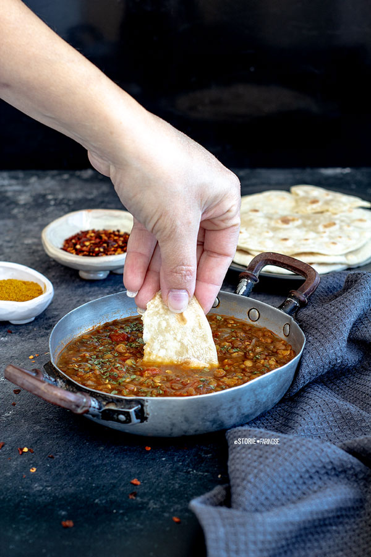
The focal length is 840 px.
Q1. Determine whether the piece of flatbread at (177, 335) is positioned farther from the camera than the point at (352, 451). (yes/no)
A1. yes

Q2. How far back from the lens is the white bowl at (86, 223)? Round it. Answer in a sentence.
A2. The range from the camera to the white bowl at (86, 223) is 103 cm.

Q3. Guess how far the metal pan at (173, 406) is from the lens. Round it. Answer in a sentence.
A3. The metal pan at (173, 406) has a depth from the camera of 61 cm.

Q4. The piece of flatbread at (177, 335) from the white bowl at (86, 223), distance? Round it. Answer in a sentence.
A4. Going straight from the piece of flatbread at (177, 335) to the white bowl at (86, 223) covers 35 cm.

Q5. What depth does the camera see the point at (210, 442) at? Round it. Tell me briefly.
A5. The point at (210, 442) sits 67 cm from the camera.

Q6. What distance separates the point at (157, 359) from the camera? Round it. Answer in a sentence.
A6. In camera coordinates, the point at (157, 359) has a depth of 71 cm.

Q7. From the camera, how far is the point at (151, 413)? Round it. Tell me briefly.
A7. The point at (151, 413) sits 62 cm from the camera.

